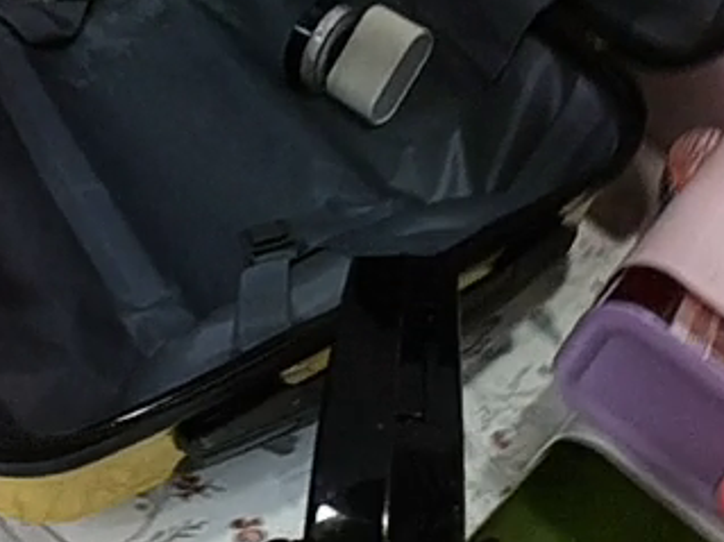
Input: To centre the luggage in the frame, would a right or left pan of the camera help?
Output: Left
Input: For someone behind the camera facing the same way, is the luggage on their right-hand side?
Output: No
